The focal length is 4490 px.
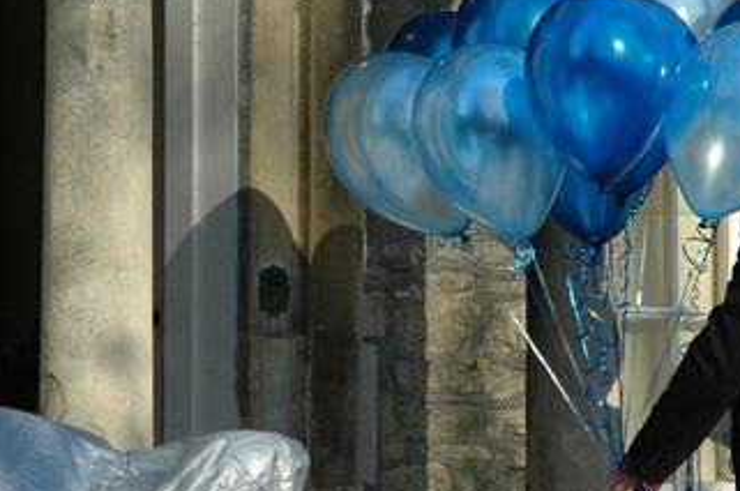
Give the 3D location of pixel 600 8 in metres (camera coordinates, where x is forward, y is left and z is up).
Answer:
(9.66, -0.50, 0.51)

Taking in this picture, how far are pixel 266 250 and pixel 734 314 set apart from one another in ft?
16.5

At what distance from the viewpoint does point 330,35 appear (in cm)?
1341

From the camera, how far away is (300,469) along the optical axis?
7.98 metres

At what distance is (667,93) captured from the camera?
32.0 ft

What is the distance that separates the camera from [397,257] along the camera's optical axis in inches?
545

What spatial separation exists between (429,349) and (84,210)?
359 cm

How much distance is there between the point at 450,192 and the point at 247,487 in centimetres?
248

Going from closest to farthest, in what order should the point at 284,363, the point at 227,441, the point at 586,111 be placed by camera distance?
the point at 227,441 → the point at 586,111 → the point at 284,363

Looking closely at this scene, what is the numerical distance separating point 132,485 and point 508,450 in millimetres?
6420

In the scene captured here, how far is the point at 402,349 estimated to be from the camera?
13.8m

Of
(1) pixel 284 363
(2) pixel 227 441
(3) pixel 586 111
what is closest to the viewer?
(2) pixel 227 441

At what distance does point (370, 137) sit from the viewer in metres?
10.5

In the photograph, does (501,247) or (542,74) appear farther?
(501,247)

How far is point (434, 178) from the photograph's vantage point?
1027 cm

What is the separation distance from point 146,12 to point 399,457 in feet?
11.5

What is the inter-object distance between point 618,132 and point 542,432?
259 centimetres

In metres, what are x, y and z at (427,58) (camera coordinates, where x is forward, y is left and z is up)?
(11.08, -0.14, 0.46)

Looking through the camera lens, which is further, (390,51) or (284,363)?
(284,363)

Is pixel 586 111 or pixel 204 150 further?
pixel 204 150

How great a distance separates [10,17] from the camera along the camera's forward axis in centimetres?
2025

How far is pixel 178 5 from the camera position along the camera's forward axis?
13.3 metres

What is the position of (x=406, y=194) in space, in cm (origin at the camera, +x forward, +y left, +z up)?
(1060, -9, 12)
